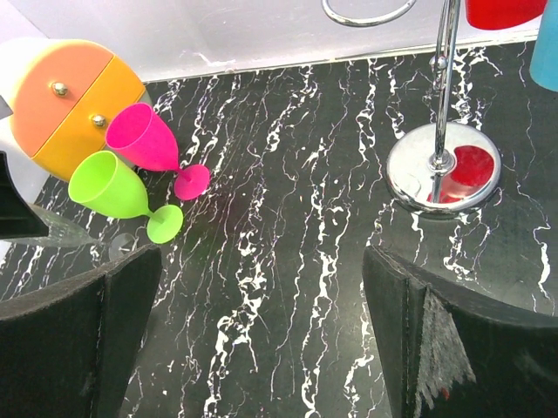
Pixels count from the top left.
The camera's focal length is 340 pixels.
### By the rule that equal-sized things look smaller with distance, which of two equal-sized objects at these positions would seem largest, the blue cup or the green goblet?
the blue cup

### Counting pixel columns from the left edge, does the blue cup sit in a lower-numbered column than the green goblet?
no

### If a banner gradually covered the image from the bottom up, which of the green goblet or the blue cup would be hidden first?
the green goblet

### Which is nearer the right edge of the frame, the blue cup or the green goblet?
the blue cup

### With +z pointing forward from the camera, does the blue cup have the lesser z coordinate compared with the green goblet?
yes

